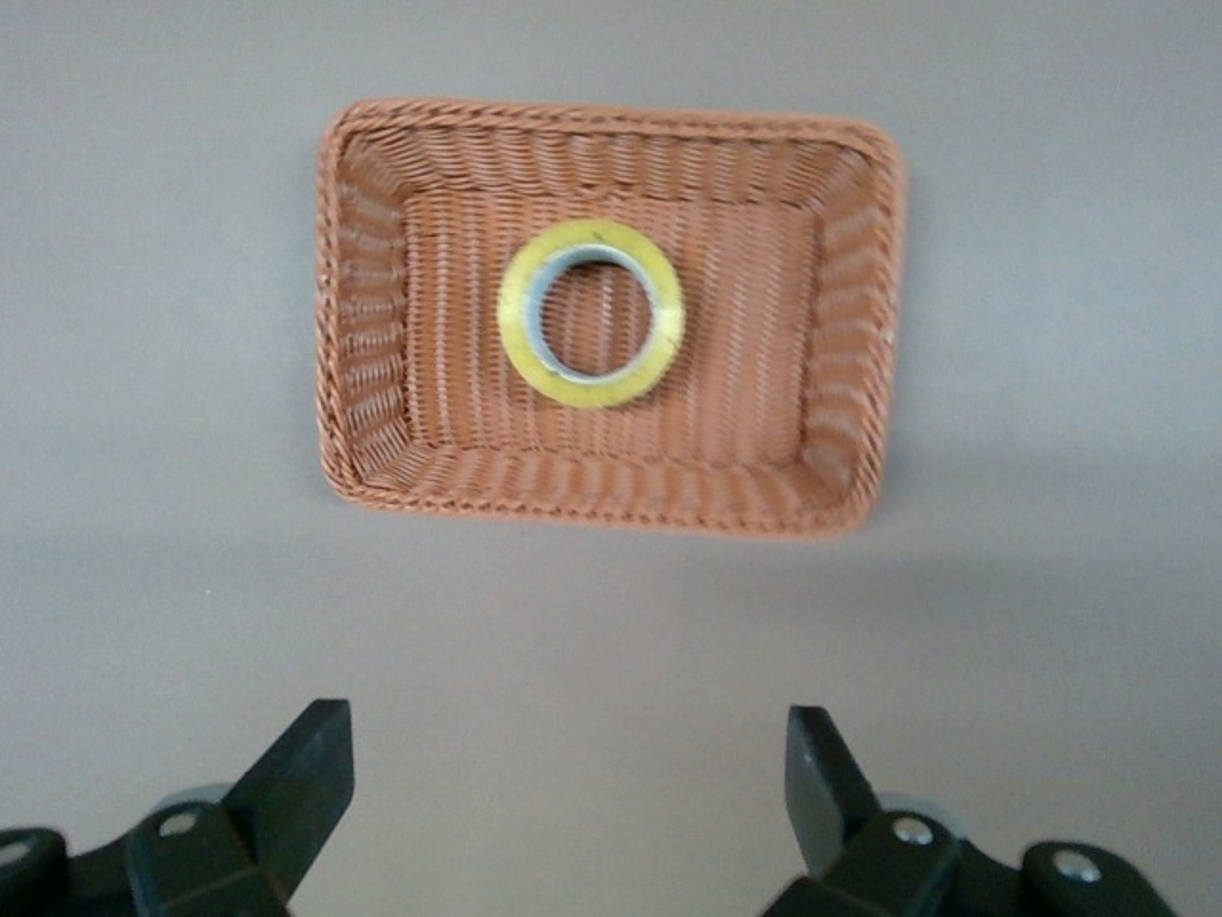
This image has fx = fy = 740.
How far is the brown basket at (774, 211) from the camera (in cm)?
44.4
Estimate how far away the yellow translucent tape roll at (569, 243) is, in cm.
44.3
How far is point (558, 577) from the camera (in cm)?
53.1
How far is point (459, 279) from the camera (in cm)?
49.9
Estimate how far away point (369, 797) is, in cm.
56.0
